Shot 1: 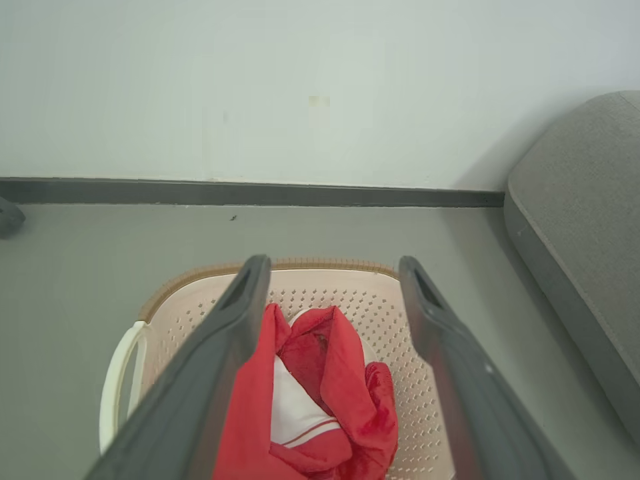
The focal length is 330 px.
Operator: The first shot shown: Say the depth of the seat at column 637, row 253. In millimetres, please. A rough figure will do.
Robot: ~397 mm
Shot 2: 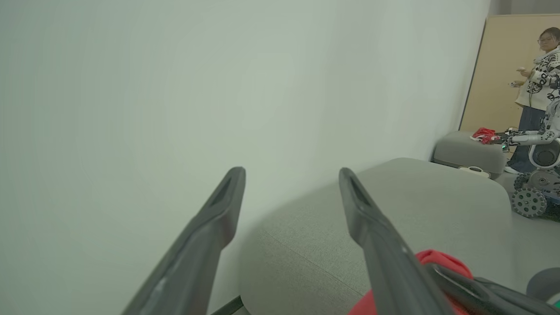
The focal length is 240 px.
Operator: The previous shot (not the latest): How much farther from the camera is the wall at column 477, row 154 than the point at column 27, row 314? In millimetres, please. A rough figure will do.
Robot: ~189 mm
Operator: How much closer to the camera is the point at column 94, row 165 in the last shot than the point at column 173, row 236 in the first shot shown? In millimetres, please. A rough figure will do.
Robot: 157 mm
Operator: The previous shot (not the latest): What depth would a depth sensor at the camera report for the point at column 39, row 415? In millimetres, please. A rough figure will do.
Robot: ~354 mm
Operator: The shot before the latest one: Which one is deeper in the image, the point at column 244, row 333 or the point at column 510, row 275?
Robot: The point at column 510, row 275
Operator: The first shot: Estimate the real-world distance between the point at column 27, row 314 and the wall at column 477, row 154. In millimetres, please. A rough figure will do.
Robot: ~756 mm
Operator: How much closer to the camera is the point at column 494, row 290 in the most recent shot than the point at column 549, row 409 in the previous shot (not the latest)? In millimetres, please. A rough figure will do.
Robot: 347 mm
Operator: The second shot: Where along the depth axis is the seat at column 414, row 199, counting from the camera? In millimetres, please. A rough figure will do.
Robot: ~702 mm
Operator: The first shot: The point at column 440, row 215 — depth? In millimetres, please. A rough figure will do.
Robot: ~689 mm
